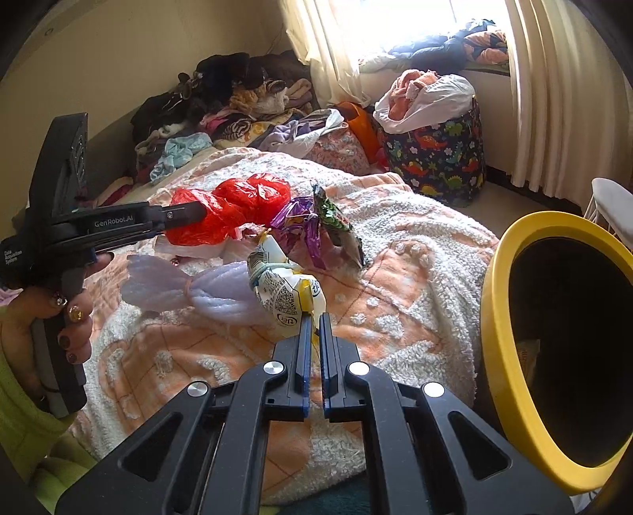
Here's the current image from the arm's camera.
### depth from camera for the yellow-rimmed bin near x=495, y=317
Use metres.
0.115

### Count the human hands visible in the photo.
One hand

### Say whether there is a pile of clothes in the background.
Yes, there is

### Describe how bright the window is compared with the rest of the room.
Much brighter, overexposed

